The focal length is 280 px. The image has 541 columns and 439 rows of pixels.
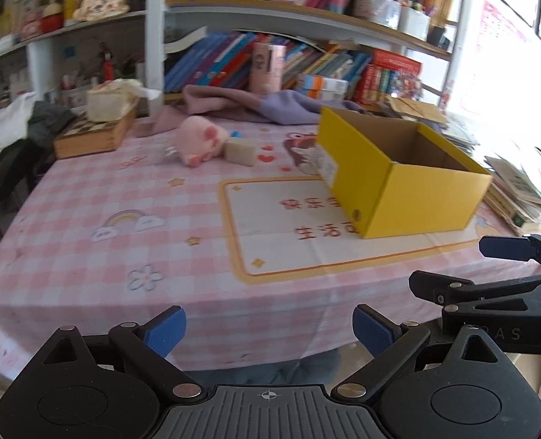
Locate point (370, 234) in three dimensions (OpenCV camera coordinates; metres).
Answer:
(0.136, 0.019, 0.369)

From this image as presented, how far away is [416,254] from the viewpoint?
14.27 inches

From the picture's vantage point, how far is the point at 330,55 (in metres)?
0.76

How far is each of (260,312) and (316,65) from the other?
769 millimetres

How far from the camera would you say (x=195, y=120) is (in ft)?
1.46

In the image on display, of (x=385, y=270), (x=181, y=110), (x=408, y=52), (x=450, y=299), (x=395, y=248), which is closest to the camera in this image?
(x=450, y=299)

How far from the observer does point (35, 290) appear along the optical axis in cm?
23.8

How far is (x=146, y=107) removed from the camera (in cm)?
69.1

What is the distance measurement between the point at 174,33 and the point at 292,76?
0.45m

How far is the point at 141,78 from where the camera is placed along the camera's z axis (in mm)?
668

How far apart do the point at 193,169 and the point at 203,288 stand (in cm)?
25.6

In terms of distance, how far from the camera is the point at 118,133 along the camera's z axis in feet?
1.73

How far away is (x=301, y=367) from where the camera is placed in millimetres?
876

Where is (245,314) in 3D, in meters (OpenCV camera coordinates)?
(-0.027, 0.103, 0.291)

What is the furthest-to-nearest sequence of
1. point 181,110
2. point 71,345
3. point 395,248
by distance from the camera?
point 181,110
point 395,248
point 71,345

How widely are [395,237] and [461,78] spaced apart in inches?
51.60

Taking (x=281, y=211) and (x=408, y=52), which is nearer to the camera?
(x=281, y=211)

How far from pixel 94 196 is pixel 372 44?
1084 millimetres

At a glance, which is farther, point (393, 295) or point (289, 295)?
point (393, 295)

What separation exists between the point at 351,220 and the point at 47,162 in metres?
0.73

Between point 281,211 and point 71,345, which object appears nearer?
point 71,345

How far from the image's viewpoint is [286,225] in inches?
14.87

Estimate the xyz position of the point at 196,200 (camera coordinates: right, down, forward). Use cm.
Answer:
(-10.8, -2.9, 40.1)
